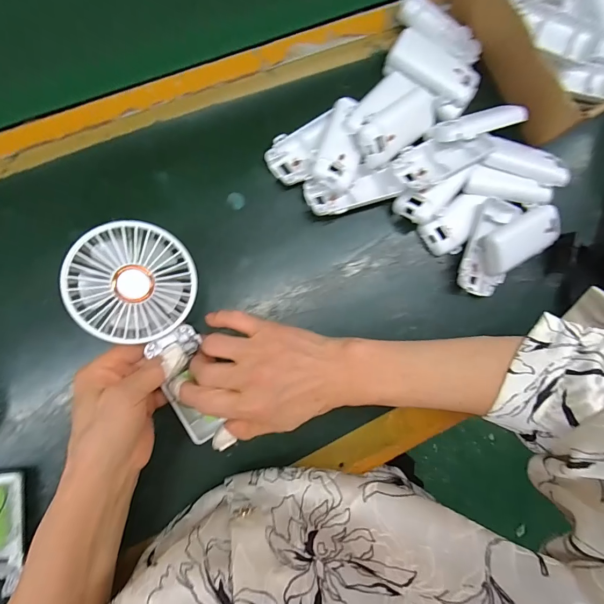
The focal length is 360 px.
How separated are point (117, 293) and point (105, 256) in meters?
0.028

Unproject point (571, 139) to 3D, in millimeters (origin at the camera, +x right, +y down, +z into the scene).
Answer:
(339, -204, 448)

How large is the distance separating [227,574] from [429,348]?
0.200m

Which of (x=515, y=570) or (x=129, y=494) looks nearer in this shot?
(x=515, y=570)

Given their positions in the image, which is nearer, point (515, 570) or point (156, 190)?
point (515, 570)

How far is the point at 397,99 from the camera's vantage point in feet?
1.120

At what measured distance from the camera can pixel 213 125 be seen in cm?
34.5

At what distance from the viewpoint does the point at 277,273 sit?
13.80 inches

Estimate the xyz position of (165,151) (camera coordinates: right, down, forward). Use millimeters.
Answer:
(-128, -142, 336)

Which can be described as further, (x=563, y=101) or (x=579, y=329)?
(x=563, y=101)

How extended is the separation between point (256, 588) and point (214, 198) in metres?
0.308

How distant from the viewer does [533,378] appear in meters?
0.234

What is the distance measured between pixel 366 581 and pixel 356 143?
1.106 feet

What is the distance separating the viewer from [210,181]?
1.123ft

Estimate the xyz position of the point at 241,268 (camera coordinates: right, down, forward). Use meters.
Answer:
(-0.058, -0.032, 0.342)

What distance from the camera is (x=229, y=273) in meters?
0.337

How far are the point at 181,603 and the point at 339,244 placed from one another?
302mm

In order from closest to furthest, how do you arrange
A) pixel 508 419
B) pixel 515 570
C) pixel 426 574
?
pixel 515 570 → pixel 426 574 → pixel 508 419

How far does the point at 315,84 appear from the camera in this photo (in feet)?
1.211

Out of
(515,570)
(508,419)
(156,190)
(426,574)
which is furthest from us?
(156,190)

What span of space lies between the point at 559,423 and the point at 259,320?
0.210 meters

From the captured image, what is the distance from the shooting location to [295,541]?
0.246 metres

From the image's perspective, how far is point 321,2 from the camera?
367 millimetres
